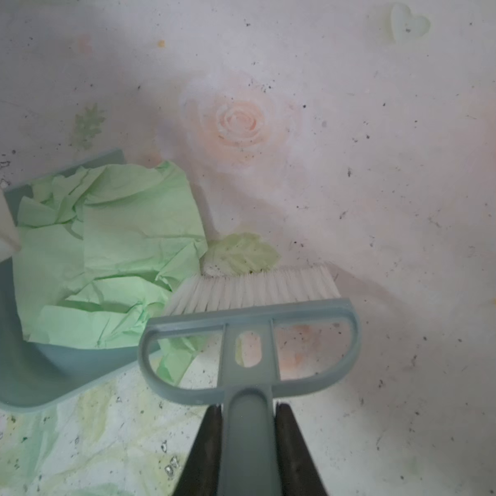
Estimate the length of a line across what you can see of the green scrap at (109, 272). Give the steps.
Physical span ≈ 10.5 cm
Edge pixels: (107, 164), (112, 348)
Span in the image = √((112 - 107)² + (348 - 164)²) = 184 px
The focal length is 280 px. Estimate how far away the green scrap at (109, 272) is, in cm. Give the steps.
Depth = focal length · physical span / span in the image = 280 · 10.5 / 184 = 16.0 cm
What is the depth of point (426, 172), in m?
0.201
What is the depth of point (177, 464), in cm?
16.8
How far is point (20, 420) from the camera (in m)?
0.171
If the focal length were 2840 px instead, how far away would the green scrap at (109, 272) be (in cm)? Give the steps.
Depth = focal length · physical span / span in the image = 2840 · 10.5 / 184 = 162.1 cm
